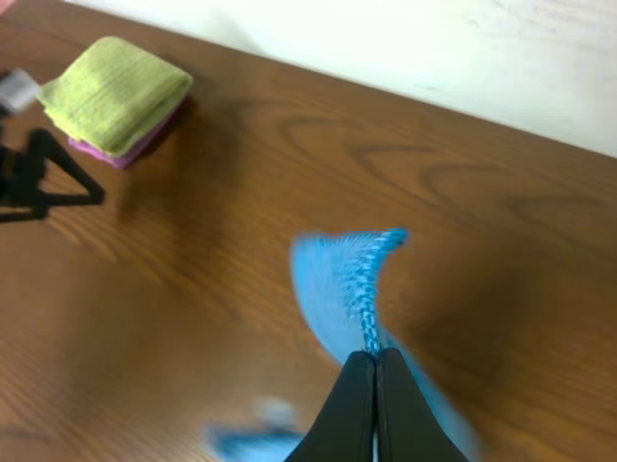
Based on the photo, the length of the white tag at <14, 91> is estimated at 36 millimeters.
